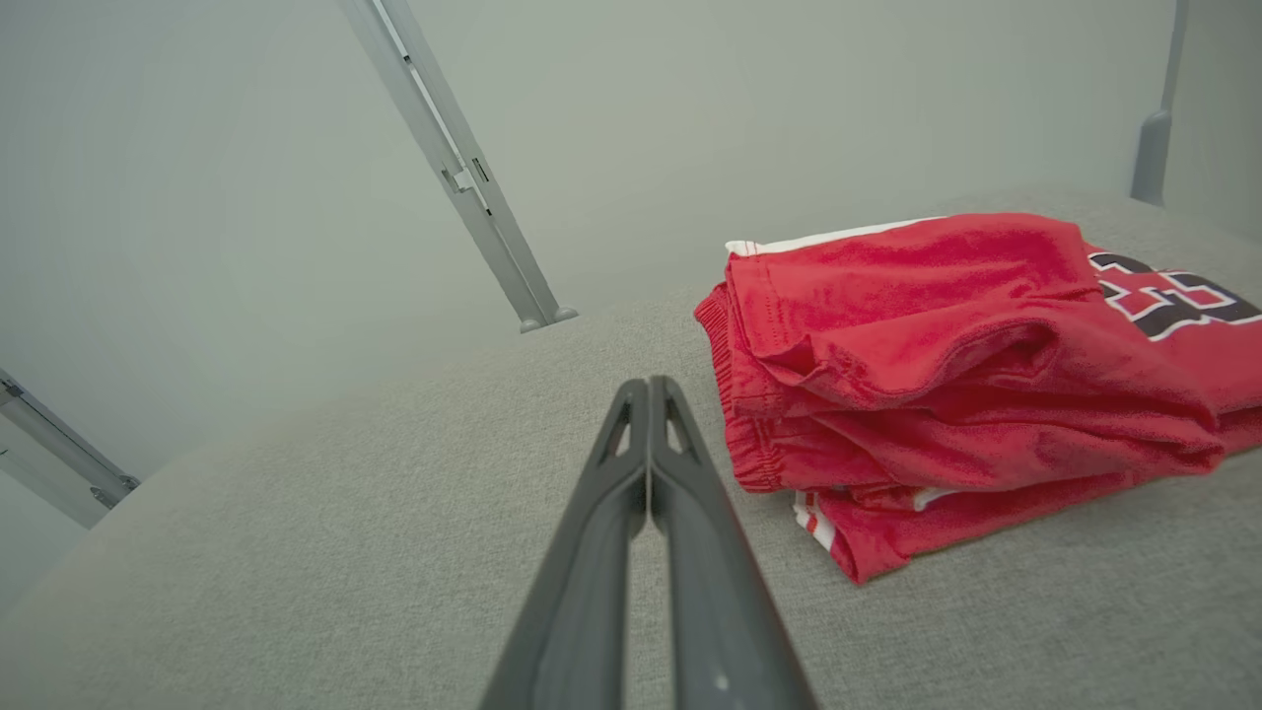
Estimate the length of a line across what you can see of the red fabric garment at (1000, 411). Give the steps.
Real size ≈ 13.7 cm
Opposite edges: (953, 217), (1027, 519)
Apparent size = √((1027 − 953)² + (519 − 217)²) = 311 px
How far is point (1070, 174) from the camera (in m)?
0.70
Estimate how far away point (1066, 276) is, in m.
0.19
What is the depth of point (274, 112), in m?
0.67
